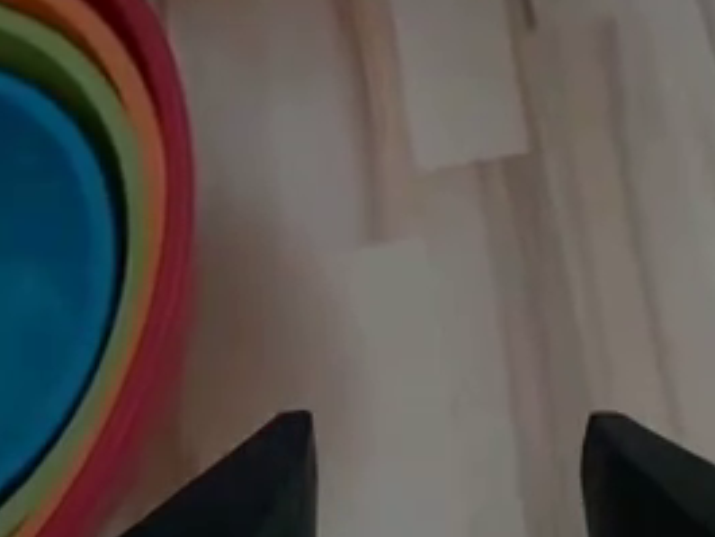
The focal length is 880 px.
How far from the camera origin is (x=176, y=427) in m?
0.31

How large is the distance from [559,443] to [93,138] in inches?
6.83

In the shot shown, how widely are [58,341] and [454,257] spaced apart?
0.14m

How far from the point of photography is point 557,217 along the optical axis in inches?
12.17

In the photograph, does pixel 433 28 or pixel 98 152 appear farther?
pixel 433 28

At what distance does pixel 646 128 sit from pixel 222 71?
0.17m

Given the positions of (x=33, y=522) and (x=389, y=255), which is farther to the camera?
(x=389, y=255)

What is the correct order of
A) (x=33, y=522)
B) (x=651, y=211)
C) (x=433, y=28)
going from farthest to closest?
(x=433, y=28) → (x=651, y=211) → (x=33, y=522)

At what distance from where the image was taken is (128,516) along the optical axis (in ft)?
0.98

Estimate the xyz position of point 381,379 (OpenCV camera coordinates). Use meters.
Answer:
(0.008, 0.038, 0.299)

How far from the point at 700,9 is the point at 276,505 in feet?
1.01

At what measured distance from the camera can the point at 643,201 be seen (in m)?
0.30

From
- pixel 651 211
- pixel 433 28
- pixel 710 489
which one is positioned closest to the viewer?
pixel 710 489

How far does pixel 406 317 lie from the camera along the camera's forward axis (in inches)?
12.04

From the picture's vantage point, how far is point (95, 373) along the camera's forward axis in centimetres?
22.4

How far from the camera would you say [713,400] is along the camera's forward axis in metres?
0.28

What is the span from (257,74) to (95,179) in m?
0.12

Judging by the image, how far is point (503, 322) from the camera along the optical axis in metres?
0.30

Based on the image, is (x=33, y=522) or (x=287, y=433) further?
(x=33, y=522)

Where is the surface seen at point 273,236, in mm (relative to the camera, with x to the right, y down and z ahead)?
(-31, -12, 327)

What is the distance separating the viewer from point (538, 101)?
327mm

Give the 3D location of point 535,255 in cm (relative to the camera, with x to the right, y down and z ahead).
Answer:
(6.2, -0.5, 30.5)

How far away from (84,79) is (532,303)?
161 mm
